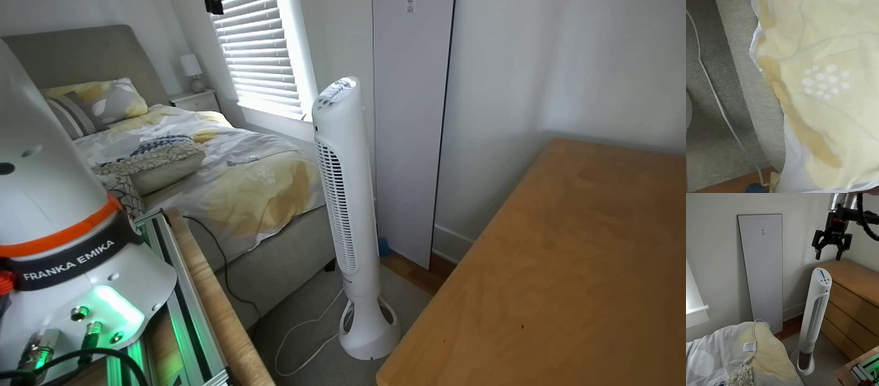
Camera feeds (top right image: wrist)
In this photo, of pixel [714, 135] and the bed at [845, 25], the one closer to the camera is the bed at [845, 25].
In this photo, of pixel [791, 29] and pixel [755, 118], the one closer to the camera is pixel [791, 29].
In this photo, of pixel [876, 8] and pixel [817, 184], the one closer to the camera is pixel [876, 8].
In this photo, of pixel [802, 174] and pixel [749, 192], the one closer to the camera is pixel [802, 174].
